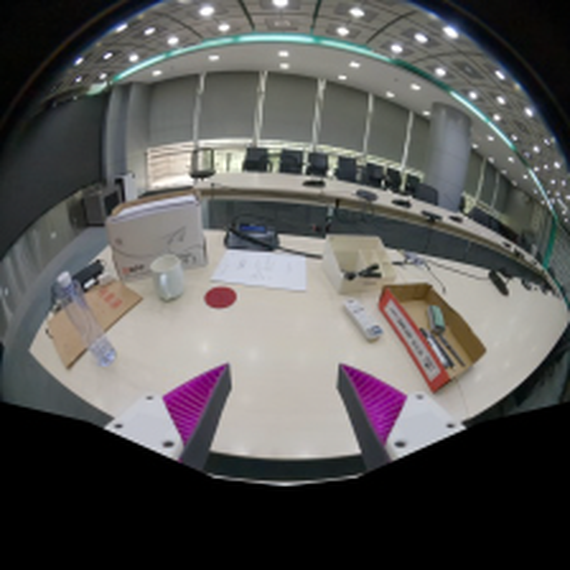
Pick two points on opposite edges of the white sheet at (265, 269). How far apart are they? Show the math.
Physical size ≈ 30.1 cm
Edge pixels: (218, 264), (307, 274)
Apparent size = √((307 - 218)² + (274 - 264)²) = 90 px
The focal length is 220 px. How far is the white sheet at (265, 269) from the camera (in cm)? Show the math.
Depth = focal length × physical size / apparent size = 220 × 30.1 / 90 = 73.6 cm
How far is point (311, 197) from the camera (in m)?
1.808
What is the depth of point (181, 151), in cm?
402.4
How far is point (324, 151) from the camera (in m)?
4.647
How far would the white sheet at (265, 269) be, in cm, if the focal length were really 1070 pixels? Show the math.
Depth = focal length × physical size / apparent size = 1070 × 30.1 / 90 = 357.9 cm
